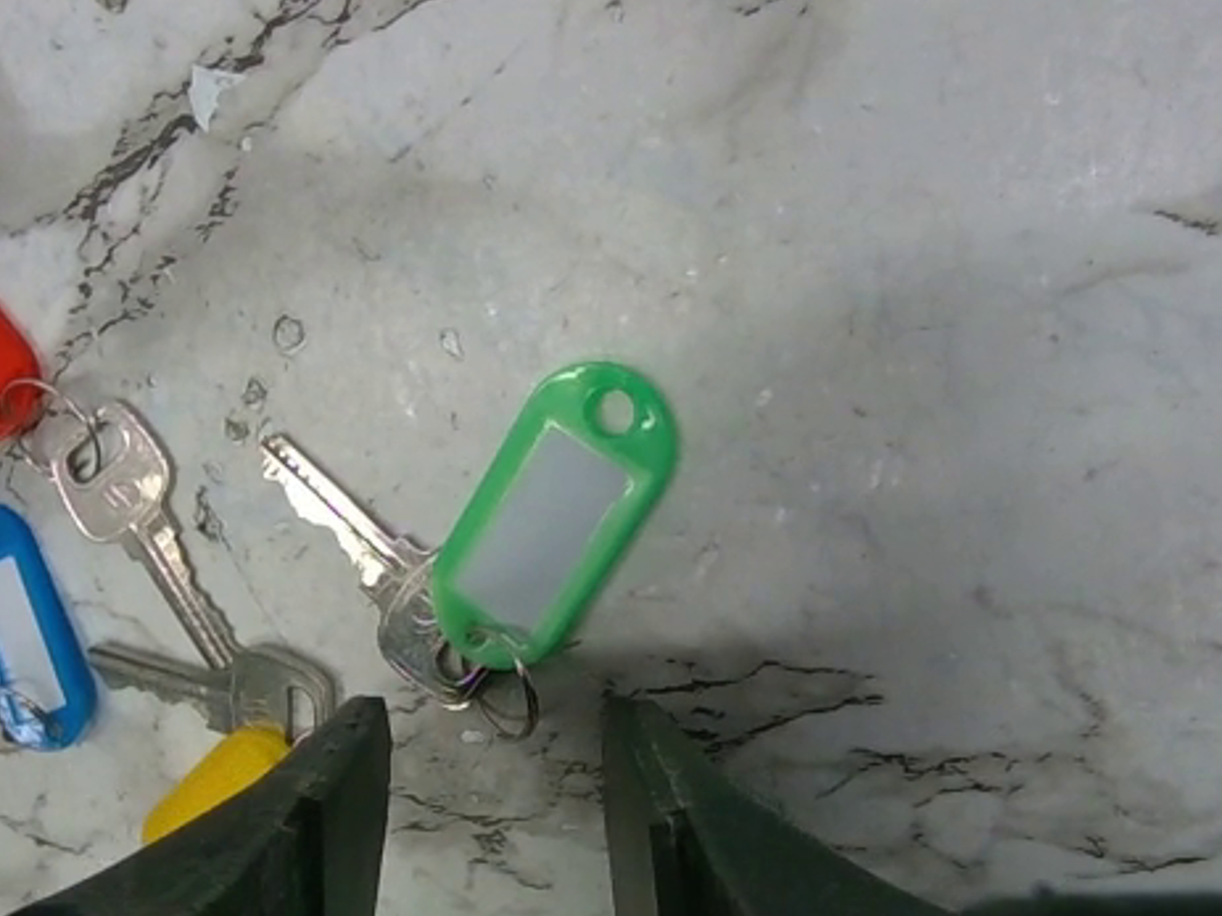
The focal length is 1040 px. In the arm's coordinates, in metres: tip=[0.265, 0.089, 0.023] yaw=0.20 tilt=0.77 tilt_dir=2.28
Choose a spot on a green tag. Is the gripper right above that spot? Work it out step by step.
Green tag: pixel (555, 526)
Where the gripper would land: (527, 693)
Error right in the image ≈ 0.005 m
Error up in the image ≈ 0.026 m
Image right, in the arm's axes = (cos(yaw), sin(yaw)) = (cos(0.20), sin(0.20)) = (0.980, 0.199)
Image up, in the arm's axes = (-sin(yaw), cos(yaw)) = (-0.199, 0.980)
Move = error right · image right + error up · image up = 0.005 · (0.980, 0.199) + 0.026 · (-0.199, 0.980) = (0.000, 0.026) m
Target = tip + move = (0.265, 0.089) + (0.000, 0.026) = (0.265, 0.115) m
Length of the move = √(0.000² + 0.026²) = 0.026 m
Lined up (within 0.02 m)? 0.026 ≥ 0.02, so no
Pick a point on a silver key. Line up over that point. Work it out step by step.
Silver key: pixel (341, 518)
Where the gripper would land: (527, 693)
Error right in the image ≈ -0.032 m
Error up in the image ≈ 0.025 m
Image right, in the arm's axes = (cos(yaw), sin(yaw)) = (cos(0.20), sin(0.20)) = (0.980, 0.199)
Image up, in the arm's axes = (-sin(yaw), cos(yaw)) = (-0.199, 0.980)
Move = error right · image right + error up · image up = -0.032 · (0.980, 0.199) + 0.025 · (-0.199, 0.980) = (-0.036, 0.018) m
Target = tip + move = (0.265, 0.089) + (-0.036, 0.018) = (0.229, 0.107) m
Length of the move = √((-0.036)² + 0.018²) = 0.040 m
Already lined up (within 0.02 m)? 0.040 ≥ 0.02, so no
